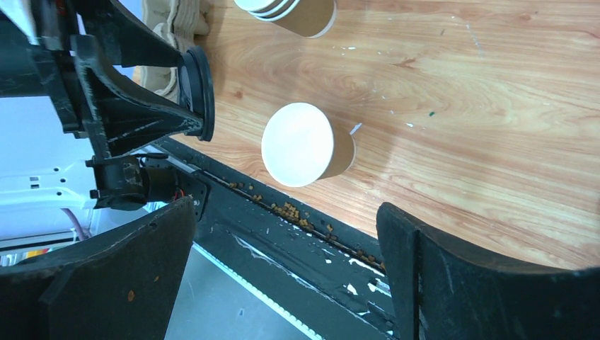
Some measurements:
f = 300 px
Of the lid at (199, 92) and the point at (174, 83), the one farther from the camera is the point at (174, 83).
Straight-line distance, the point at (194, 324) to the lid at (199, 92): 44.7 centimetres.
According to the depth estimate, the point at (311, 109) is 30.7 centimetres from the camera.
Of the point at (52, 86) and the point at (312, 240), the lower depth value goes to the point at (52, 86).
